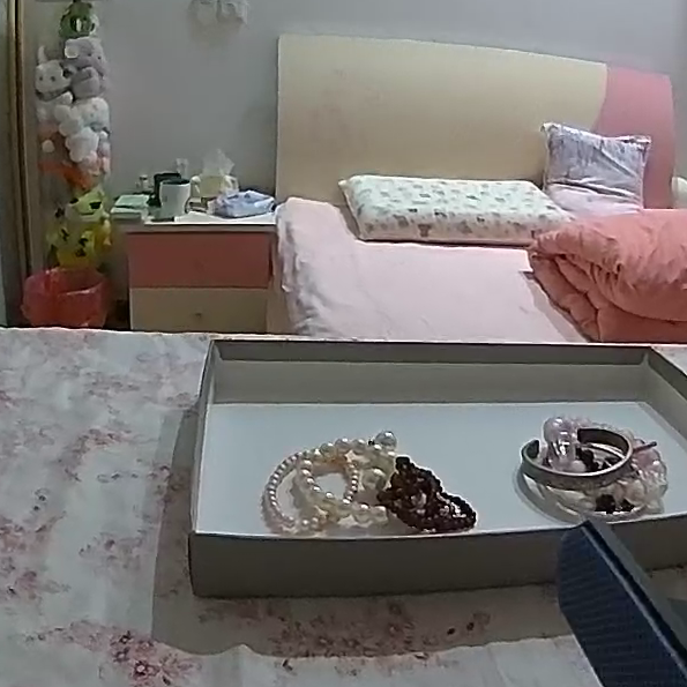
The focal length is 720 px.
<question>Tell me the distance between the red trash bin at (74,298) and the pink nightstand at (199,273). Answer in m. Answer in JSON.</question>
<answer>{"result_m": 0.387}</answer>
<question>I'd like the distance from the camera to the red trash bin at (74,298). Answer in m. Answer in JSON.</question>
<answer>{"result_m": 2.085}</answer>
